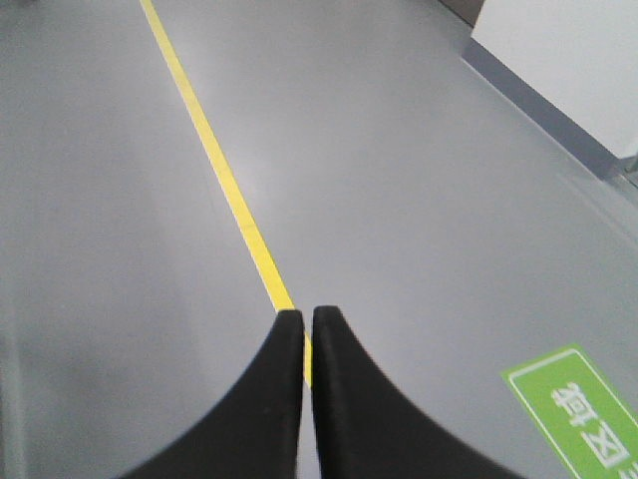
Input: Find the depth of point (444, 356). Answer in meters. No need to be exact.
Output: 1.3 m
Input: whats closer to the camera point (45, 450) or point (579, 136)
Output: Point (45, 450)
Input: Say the depth of point (592, 23). Answer in meters. No need to be exact.
Output: 1.9 m
Input: How far off is point (467, 204) from whoever took this picture? Answer in meters. No need to be exact.
Output: 1.8 m
Input: Who's closer to the camera, point (283, 281) or point (214, 383)?
Output: Point (214, 383)
Input: I'd like to know the distance between point (214, 383) and point (45, 450). Answer in meters. No need to be exact.
Output: 0.4 m
